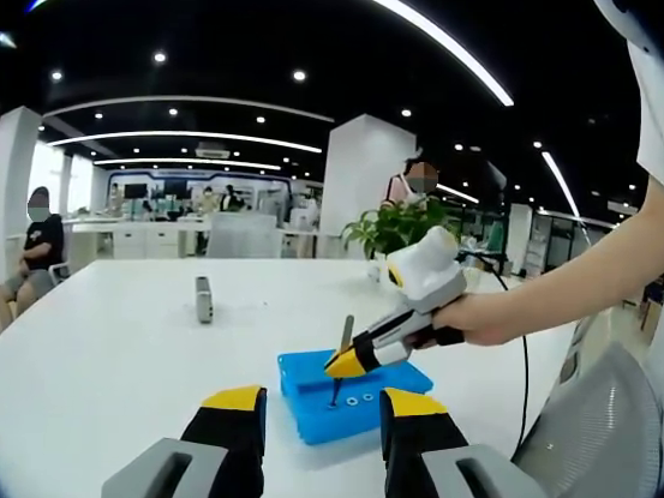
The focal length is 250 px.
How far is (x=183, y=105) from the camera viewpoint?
3112 mm

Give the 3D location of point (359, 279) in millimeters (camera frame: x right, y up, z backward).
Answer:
(108, -117, -982)

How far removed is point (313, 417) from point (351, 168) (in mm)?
3312

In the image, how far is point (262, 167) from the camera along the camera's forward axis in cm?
509.6

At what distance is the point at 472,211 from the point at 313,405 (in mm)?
5400

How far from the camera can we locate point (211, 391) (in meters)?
0.266

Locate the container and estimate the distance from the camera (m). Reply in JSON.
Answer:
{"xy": [324, 415], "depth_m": 0.201}

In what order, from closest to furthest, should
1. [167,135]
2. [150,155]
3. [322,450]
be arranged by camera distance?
[322,450]
[167,135]
[150,155]

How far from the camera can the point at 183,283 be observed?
25.98 inches

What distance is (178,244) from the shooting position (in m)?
2.238

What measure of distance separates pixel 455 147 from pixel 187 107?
462.9 cm

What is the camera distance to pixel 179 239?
2.271 metres

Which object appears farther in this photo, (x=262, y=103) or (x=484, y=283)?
(x=262, y=103)

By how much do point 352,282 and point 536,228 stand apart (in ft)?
18.952

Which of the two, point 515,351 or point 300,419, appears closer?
point 300,419

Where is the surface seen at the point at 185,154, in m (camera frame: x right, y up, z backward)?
(-3.205, 2.158, -4.652)

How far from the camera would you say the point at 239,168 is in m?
5.035

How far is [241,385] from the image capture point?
11.57 inches
